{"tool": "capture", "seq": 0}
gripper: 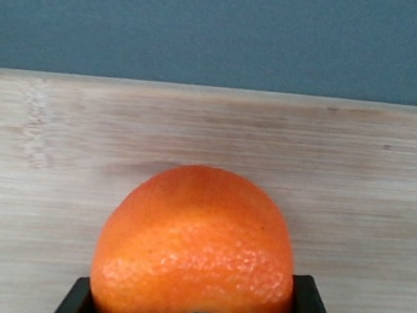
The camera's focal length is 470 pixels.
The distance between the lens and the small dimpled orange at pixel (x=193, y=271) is 5 inches.
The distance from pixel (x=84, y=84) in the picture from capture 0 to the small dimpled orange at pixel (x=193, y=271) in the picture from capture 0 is 3 inches.
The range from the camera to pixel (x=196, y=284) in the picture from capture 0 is 5 inches.
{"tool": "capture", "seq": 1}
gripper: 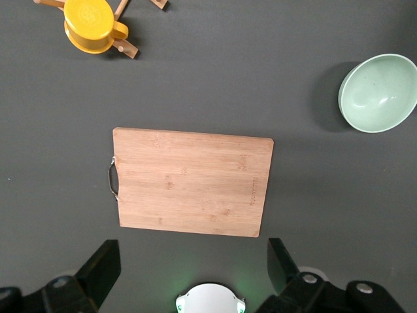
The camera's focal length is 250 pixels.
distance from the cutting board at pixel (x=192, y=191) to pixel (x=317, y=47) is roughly 15 inches
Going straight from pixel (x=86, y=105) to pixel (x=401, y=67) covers 24 inches.
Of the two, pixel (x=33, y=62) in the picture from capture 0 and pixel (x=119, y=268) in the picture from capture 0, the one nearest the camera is pixel (x=119, y=268) in the picture from capture 0.
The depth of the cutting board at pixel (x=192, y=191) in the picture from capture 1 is 22 inches.
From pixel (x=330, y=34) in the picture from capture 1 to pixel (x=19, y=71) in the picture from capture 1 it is 24 inches.
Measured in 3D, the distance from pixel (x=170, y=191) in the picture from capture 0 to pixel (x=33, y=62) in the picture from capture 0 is 3 inches.
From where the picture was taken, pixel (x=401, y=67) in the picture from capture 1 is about 17 inches away.
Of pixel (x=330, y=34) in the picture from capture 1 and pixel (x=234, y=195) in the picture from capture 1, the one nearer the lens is pixel (x=330, y=34) in the picture from capture 1.
